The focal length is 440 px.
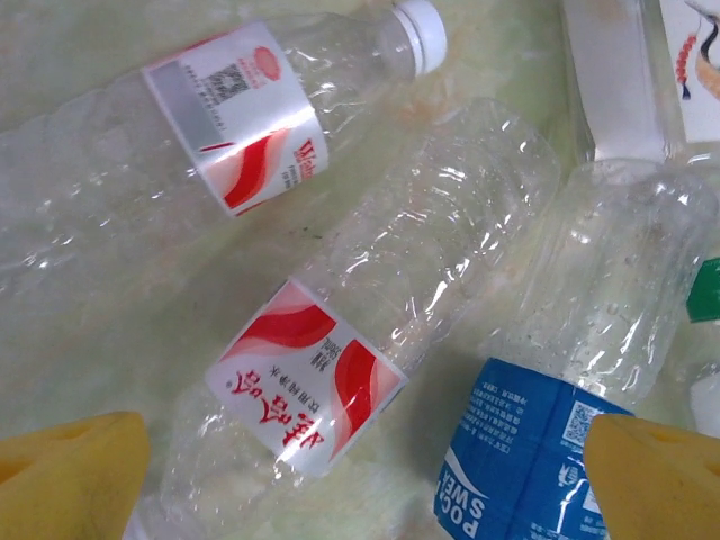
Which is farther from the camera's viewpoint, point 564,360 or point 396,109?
point 396,109

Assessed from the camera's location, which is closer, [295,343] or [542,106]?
[295,343]

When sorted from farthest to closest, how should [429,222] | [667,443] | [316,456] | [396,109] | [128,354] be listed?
[396,109] > [128,354] > [429,222] > [316,456] > [667,443]

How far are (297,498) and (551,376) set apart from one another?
126 millimetres

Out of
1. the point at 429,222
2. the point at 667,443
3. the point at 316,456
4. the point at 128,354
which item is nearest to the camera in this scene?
the point at 667,443

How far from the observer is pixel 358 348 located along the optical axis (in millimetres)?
152

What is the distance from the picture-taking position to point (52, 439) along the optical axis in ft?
0.25

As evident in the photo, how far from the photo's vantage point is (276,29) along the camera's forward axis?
0.555 feet

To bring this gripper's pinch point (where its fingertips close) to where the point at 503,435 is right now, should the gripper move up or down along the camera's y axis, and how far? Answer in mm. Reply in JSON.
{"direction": "down", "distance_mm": 31}

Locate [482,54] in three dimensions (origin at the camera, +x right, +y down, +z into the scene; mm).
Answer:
(66, -116, 236)

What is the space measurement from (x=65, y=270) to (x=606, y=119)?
0.26 metres

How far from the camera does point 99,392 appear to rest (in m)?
0.20

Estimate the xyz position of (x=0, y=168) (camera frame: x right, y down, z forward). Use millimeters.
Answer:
(-125, -35, 152)

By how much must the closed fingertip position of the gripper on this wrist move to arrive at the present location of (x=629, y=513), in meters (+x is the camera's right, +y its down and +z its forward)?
(0.046, 0.013, -0.019)

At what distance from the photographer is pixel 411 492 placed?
20.7 cm

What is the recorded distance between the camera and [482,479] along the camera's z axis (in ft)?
0.53

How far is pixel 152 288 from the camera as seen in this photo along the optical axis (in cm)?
20.9

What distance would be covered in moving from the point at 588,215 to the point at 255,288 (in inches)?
5.98

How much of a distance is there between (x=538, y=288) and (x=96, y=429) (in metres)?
0.16

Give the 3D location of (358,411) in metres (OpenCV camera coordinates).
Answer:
(-0.001, 0.048, 0.151)

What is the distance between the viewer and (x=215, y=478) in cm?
14.9

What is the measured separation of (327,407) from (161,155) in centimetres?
10.7

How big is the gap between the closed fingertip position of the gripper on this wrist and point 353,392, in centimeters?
5.6

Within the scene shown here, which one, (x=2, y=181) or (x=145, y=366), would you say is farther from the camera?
(x=145, y=366)

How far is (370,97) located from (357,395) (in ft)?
0.40

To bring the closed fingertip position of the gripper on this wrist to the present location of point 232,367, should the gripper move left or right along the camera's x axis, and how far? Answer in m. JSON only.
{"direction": "left", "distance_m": 0.045}

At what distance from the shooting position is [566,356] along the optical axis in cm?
16.3
